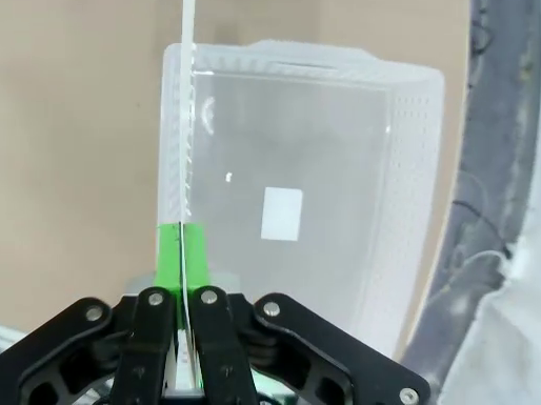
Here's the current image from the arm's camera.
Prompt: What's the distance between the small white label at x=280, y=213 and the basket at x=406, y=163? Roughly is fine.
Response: 12 cm.

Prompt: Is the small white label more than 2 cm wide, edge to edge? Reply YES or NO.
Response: YES.

